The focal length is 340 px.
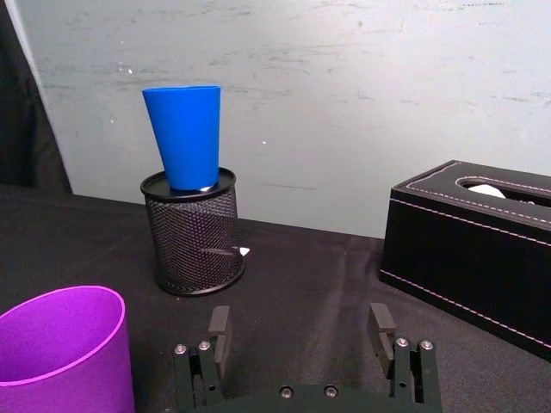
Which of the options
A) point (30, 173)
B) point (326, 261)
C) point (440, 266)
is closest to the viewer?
point (440, 266)

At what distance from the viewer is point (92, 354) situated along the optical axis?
0.14 m

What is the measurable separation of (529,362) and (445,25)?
488 mm

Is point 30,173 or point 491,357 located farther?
point 30,173

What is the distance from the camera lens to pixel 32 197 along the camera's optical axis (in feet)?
1.82

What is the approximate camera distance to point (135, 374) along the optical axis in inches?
9.14

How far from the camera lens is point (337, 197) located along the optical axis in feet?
2.29

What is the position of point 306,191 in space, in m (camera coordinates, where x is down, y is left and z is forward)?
(-0.033, -0.068, 0.719)

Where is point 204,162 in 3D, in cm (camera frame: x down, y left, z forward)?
(-3.8, 5.9, 28.3)

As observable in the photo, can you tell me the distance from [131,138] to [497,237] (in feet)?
2.69

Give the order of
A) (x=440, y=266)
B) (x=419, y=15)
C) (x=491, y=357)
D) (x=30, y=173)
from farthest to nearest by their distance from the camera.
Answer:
(x=30, y=173)
(x=419, y=15)
(x=440, y=266)
(x=491, y=357)

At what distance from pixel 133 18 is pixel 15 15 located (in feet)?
1.16

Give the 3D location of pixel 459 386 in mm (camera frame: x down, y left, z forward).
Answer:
(117, -120, 219)

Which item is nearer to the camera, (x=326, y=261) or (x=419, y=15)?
(x=326, y=261)

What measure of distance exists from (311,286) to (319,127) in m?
0.41

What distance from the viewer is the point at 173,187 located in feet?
0.97

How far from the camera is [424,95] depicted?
1.854ft

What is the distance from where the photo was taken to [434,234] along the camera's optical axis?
0.895ft

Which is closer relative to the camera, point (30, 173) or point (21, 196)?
point (21, 196)

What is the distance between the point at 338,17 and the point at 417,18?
0.12 m

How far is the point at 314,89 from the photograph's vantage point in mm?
629

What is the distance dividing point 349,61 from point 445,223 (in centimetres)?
42.1

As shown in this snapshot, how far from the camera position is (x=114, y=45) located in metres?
0.76
